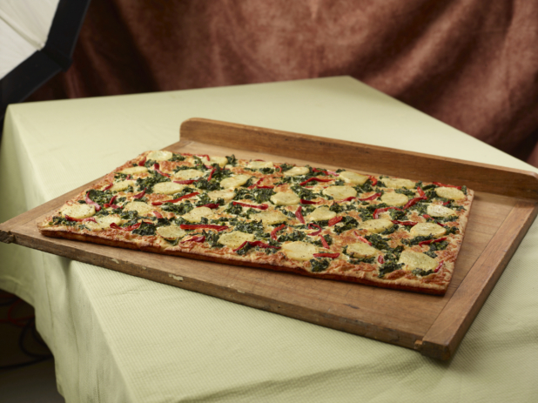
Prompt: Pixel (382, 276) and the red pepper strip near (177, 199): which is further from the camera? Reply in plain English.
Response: The red pepper strip near (177, 199) is the more distant one.

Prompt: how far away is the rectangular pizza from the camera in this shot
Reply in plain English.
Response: About 99.1 centimeters.

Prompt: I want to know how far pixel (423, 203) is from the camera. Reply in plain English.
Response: Somewhere near 103.8 centimeters.

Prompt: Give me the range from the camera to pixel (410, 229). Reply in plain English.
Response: The depth is 97.3 centimeters.

